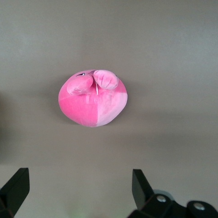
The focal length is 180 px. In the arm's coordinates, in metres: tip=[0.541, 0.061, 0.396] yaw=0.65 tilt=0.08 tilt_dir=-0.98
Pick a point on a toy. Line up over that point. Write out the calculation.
Toy: pixel (93, 97)
Spot straight below the gripper: (89, 113)
Error right in the picture ≈ 0.012 m
Error up in the picture ≈ 0.040 m
Picture right, in the arm's axes = (cos(yaw), sin(yaw)) = (cos(0.65), sin(0.65)) = (0.796, 0.605)
Picture up, in the arm's axes = (-sin(yaw), cos(yaw)) = (-0.605, 0.796)
Move = error right × picture right + error up × picture up = 0.012 × (0.796, 0.605) + 0.040 × (-0.605, 0.796) = (-0.015, 0.039) m
New position = tip + move = (0.541, 0.061) + (-0.015, 0.039) = (0.526, 0.100) m
Distance to move = √((-0.015)² + 0.039²) = 0.042 m
Lined up already (within 0.02 m)? 0.042 ≥ 0.02, so no
